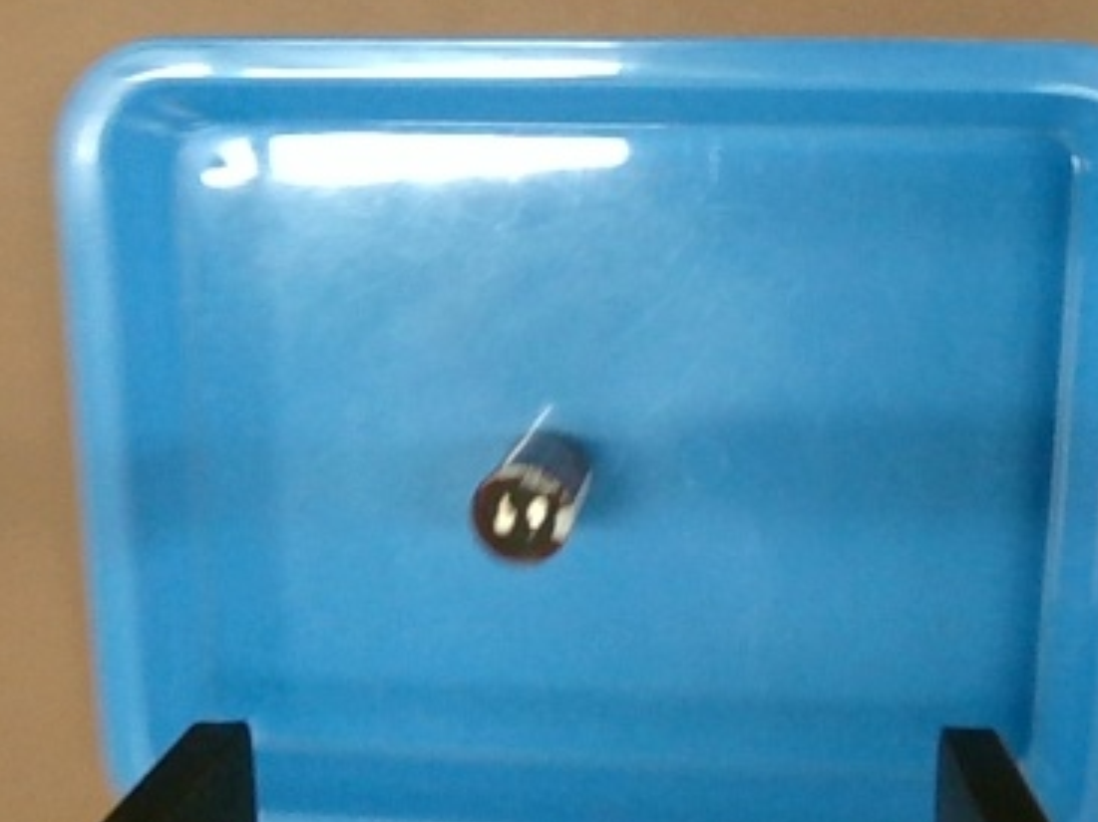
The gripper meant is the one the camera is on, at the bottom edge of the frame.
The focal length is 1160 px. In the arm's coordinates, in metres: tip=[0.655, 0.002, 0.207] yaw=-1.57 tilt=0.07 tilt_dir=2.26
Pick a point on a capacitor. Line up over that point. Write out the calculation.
Capacitor: pixel (525, 500)
Where the gripper would land: (674, 455)
Error right in the picture ~ -0.041 m
Error up in the picture ~ -0.002 m
Picture right, in the arm's axes = (cos(yaw), sin(yaw)) = (cos(-1.57), sin(-1.57)) = (0.001, -1.000)
Picture up, in the arm's axes = (-sin(yaw), cos(yaw)) = (1.000, 0.001)
Move = error right * picture right + error up * picture up = -0.041 * (0.001, -1.000) + (-0.002) * (1.000, 0.001) = (-0.002, 0.041) m
Target = tip + move = (0.655, 0.002) + (-0.002, 0.041) = (0.653, 0.043) m
Distance to move = sqrt((-0.002)**2 + 0.041**2) = 0.041 m
Lined up already (within 0.02 m)? 0.041 >= 0.02, so no
